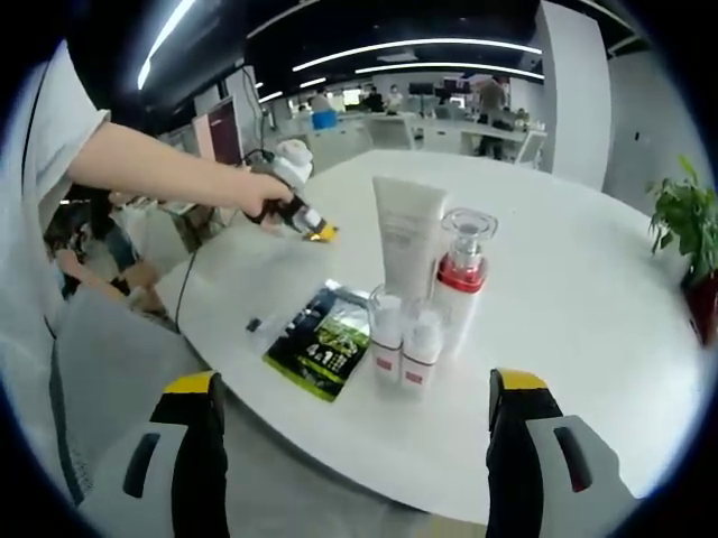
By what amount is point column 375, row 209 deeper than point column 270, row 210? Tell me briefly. Approximately 200 millimeters.
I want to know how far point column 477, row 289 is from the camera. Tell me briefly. 159 millimeters from the camera.
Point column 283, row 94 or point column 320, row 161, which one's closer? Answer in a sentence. Point column 320, row 161 is the nearer one.
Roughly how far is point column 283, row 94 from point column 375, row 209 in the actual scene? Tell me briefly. roughly 4963 millimeters
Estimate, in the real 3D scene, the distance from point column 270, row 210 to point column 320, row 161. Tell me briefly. 2820 millimeters or so.
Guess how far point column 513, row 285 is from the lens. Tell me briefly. 308 millimeters, roughly.
